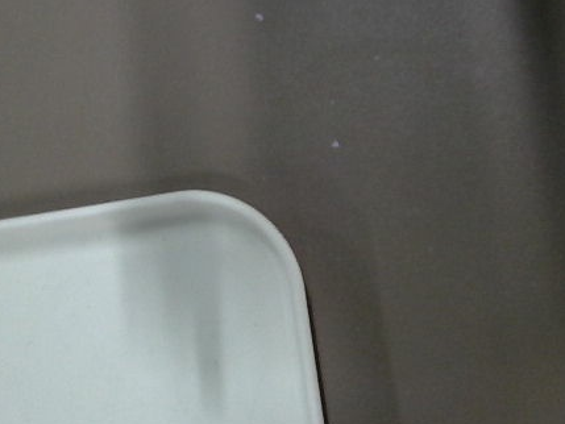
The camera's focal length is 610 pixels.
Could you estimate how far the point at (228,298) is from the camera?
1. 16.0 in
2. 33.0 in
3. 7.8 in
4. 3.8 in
3
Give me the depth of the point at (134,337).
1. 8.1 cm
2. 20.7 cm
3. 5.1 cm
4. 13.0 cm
2
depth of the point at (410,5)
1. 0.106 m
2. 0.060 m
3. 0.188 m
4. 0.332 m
3
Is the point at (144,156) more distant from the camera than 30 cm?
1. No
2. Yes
1
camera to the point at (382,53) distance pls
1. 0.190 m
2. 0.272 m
1
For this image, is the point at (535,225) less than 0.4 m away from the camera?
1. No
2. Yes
2
